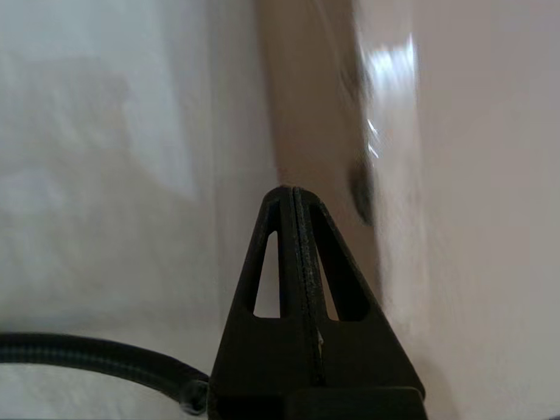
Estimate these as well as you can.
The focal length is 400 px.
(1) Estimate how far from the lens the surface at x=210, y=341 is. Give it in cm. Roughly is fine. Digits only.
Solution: 34
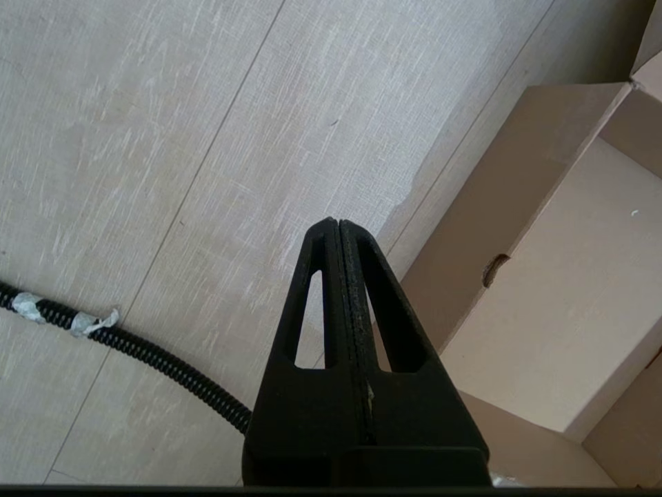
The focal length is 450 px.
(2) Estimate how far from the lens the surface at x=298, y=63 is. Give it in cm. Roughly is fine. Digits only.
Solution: 40
